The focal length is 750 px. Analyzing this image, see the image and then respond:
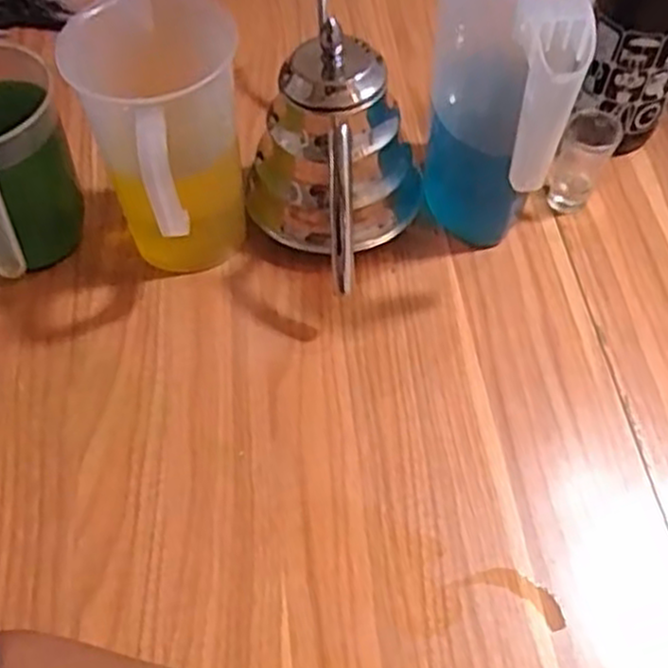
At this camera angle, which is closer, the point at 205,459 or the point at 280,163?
the point at 205,459

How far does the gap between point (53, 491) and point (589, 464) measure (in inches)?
14.57

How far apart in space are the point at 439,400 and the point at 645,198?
272 millimetres

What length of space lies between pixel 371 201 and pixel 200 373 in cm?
18.3

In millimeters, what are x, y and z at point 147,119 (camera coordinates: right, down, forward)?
(-117, -131, 481)

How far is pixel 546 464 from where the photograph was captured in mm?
511

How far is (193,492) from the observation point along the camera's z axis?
0.496 m

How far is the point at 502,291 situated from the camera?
0.595 metres

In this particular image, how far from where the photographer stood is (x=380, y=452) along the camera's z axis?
0.512 m

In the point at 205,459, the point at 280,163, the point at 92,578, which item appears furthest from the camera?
the point at 280,163

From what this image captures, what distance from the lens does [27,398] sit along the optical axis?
1.797ft

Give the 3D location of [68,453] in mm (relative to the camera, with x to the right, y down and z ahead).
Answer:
(-189, 85, 518)

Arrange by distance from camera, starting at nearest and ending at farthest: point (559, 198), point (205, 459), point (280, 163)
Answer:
point (205, 459) → point (280, 163) → point (559, 198)

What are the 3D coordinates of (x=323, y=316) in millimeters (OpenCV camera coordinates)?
(-9, -12, 583)

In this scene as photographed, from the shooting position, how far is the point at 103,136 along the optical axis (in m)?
0.522

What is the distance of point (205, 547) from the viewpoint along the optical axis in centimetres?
47.1

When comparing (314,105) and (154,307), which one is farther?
(154,307)

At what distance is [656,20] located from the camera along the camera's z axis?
612 mm

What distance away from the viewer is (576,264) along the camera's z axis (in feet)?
2.015

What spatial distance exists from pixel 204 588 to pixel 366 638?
106 mm

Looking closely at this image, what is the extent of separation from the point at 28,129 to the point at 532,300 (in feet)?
1.250

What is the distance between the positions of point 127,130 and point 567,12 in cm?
27.0

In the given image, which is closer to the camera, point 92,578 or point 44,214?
point 92,578
